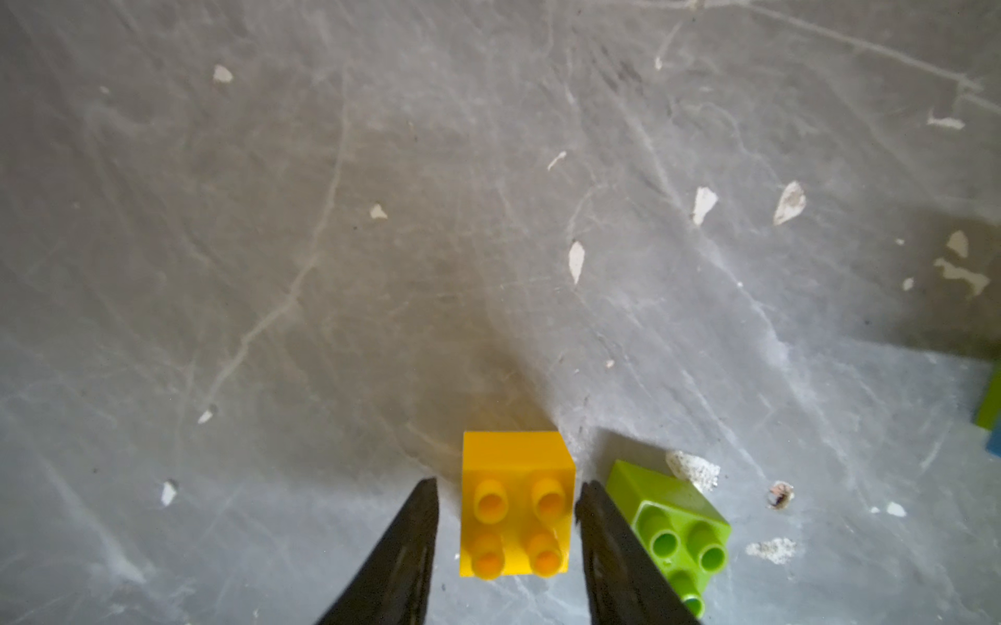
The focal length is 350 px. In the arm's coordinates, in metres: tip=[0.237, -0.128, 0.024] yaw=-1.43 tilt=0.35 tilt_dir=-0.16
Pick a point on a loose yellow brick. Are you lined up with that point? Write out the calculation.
Loose yellow brick: at (515, 503)
Going straight down, the gripper lands at: (503, 500)
Gap right in the picture ~ 0.003 m
Gap up in the picture ~ 0.001 m
Picture right, in the arm's axes = (cos(yaw), sin(yaw)) = (cos(-1.43), sin(-1.43)) = (0.140, -0.990)
Picture up, in the arm's axes = (-sin(yaw), cos(yaw)) = (0.990, 0.140)
Move = gap right * picture right + gap up * picture up = 0.003 * (0.140, -0.990) + 0.001 * (0.990, 0.140) = (0.001, -0.003) m
Goal = tip + move = (0.237, -0.128) + (0.001, -0.003) = (0.238, -0.131) m
Distance to move = sqrt(0.001**2 + (-0.003)**2) = 0.003 m
Lined up (within 0.02 m)? 0.003 < 0.02, so yes
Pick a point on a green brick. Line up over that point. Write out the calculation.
Green brick: at (671, 520)
Going straight down, the gripper lands at: (503, 500)
Gap right in the picture ~ 0.049 m
Gap up in the picture ~ -0.010 m
Picture right, in the arm's axes = (cos(yaw), sin(yaw)) = (cos(-1.43), sin(-1.43)) = (0.140, -0.990)
Picture up, in the arm's axes = (-sin(yaw), cos(yaw)) = (0.990, 0.140)
Move = gap right * picture right + gap up * picture up = 0.049 * (0.140, -0.990) + (-0.010) * (0.990, 0.140) = (-0.003, -0.050) m
Goal = tip + move = (0.237, -0.128) + (-0.003, -0.050) = (0.234, -0.178) m
Distance to move = sqrt((-0.003)**2 + (-0.050)**2) = 0.050 m
Already lined up (within 0.02 m)? 0.050 >= 0.02, so no
